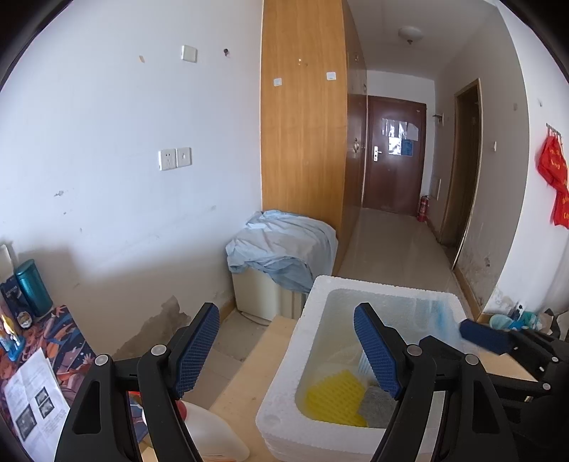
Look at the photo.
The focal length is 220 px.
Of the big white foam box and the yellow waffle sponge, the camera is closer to the big white foam box.
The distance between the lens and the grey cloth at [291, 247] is one thousand one hundred seventy-one millimetres.
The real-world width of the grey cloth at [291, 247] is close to six hundred thirty-two millimetres.
